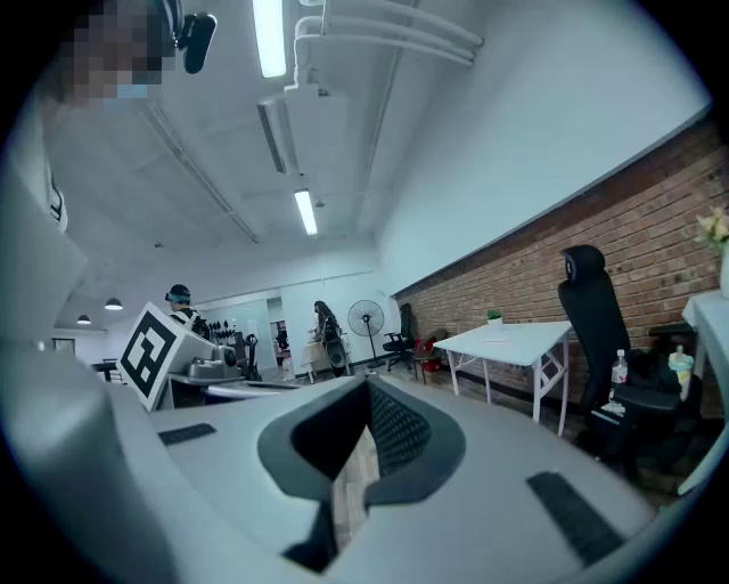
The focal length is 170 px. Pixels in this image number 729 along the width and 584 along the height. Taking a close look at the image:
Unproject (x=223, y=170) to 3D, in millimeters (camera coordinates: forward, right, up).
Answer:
(1775, -2086, 1777)

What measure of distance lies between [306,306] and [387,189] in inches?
115.45

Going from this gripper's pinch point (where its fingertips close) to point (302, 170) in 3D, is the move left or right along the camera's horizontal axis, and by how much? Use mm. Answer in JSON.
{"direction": "left", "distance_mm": 750}

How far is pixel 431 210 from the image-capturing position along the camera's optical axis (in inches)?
74.33

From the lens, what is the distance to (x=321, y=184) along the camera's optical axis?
8.414 ft

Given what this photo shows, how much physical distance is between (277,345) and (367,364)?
279.8cm

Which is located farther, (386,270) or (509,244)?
(386,270)

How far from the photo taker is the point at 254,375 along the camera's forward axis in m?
2.240

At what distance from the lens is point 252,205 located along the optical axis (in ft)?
8.943

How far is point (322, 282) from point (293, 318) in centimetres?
108.0

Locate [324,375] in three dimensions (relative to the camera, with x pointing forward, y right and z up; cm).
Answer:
(335.8, -88.7, -176.3)

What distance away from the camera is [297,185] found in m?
2.555

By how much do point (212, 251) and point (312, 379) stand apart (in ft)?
13.572

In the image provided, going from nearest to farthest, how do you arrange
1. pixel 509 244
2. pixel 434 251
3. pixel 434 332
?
pixel 509 244
pixel 434 251
pixel 434 332

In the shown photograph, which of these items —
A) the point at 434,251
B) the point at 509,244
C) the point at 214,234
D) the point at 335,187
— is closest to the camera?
the point at 509,244

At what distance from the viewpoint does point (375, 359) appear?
3.607 m

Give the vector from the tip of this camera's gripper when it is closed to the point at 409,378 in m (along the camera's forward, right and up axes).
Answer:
(2.356, 0.674, -1.280)

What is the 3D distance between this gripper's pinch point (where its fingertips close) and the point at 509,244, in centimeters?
162.5

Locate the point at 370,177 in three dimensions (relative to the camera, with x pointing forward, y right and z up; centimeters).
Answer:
(243.9, 7.0, 181.4)

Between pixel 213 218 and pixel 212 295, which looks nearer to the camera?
pixel 213 218

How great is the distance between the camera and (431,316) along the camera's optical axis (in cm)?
259.9

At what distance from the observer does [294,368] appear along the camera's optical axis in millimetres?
3476

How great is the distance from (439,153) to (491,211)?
0.926m

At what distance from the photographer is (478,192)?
117.9 centimetres

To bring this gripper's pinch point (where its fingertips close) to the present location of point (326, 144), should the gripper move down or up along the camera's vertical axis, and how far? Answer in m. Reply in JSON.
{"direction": "up", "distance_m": 1.611}

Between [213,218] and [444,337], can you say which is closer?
[444,337]

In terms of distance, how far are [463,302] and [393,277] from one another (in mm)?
1804
